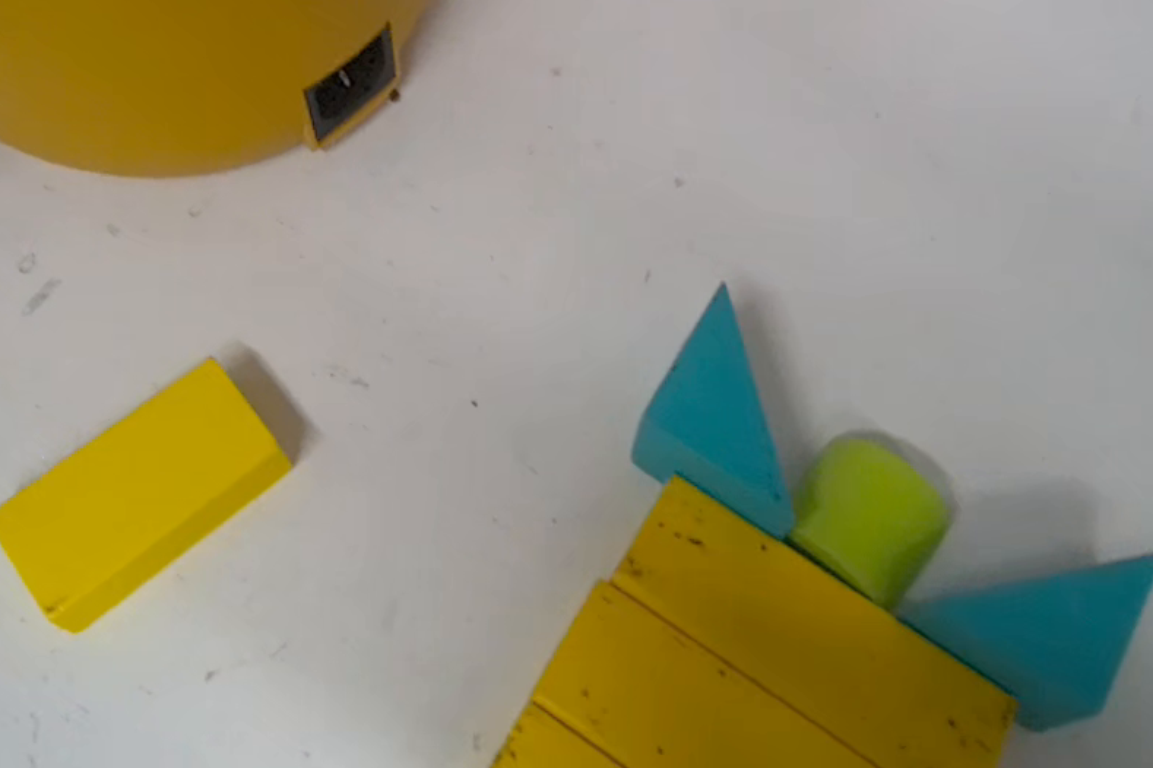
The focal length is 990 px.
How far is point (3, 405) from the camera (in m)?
0.25
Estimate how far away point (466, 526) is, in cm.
24.3
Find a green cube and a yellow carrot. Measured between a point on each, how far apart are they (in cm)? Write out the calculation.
Green cube: at (865, 519), depth ≈ 23.2 cm
Yellow carrot: at (741, 732), depth ≈ 21.5 cm
Difference in the image plane ≈ 5.2 cm
Depth difference = 23.2 − 21.5 = 1.7 cm
Distance = √(difference in the image plane² + depth difference²) = √(5.2² + 1.7²) = 5.5 cm
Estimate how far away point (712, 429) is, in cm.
22.5
